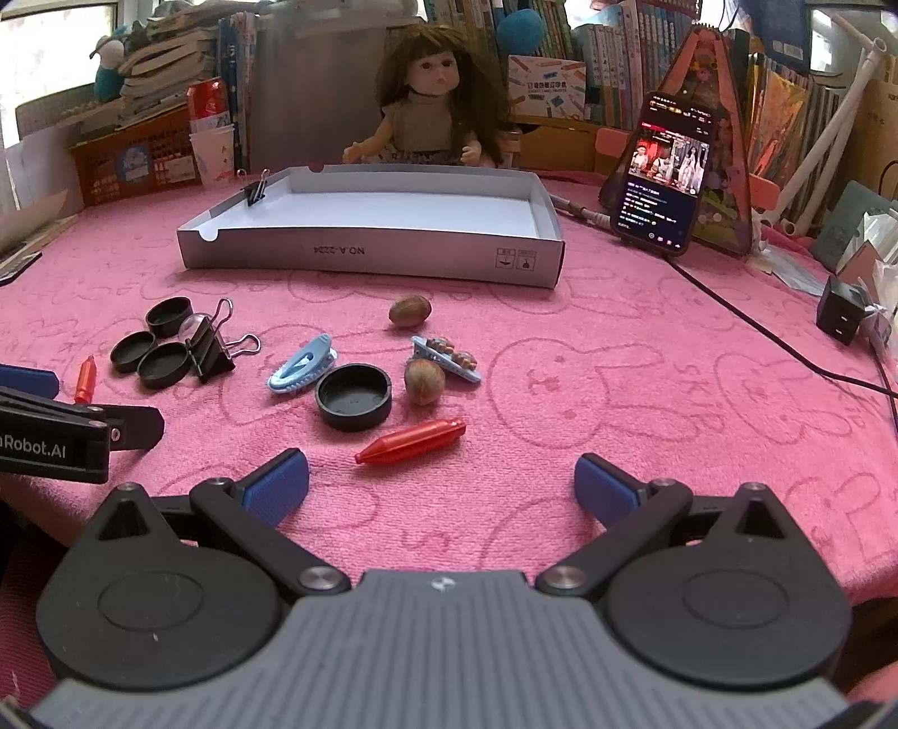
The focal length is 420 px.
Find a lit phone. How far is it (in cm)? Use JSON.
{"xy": [664, 169], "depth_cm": 32.7}
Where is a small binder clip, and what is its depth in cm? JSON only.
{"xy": [255, 190], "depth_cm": 38.2}
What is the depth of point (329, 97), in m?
0.54
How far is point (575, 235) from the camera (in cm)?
36.7
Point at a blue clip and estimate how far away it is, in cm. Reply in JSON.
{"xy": [303, 364], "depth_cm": 19.2}
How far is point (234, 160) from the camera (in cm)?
56.9
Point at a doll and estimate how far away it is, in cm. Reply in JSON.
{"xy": [429, 101], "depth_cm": 46.9}
